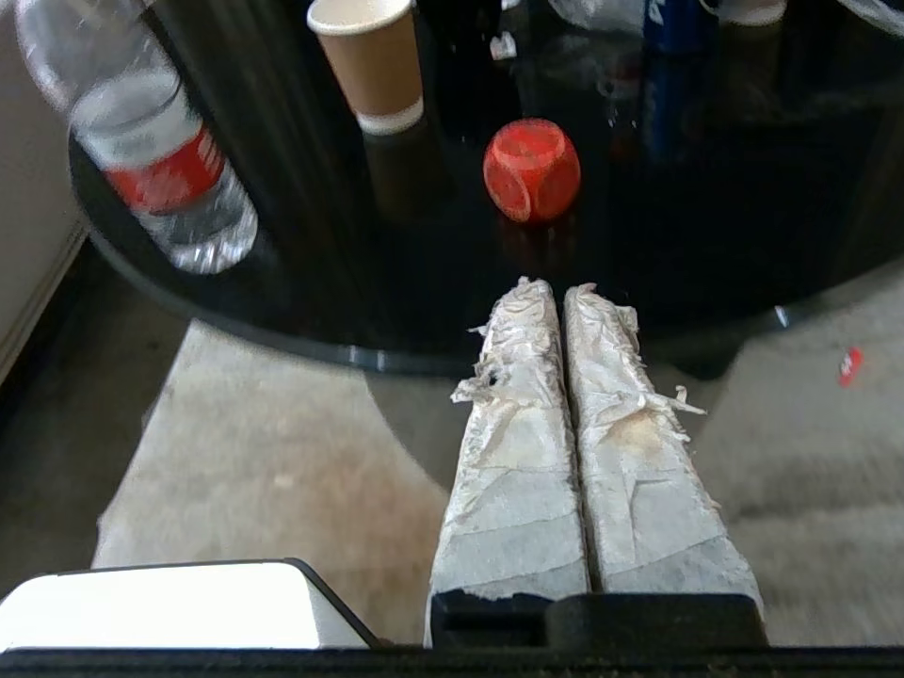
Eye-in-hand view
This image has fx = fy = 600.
(1) Planning a pinch grasp on the red die: how wide is it?
Solution: 2.5 in.
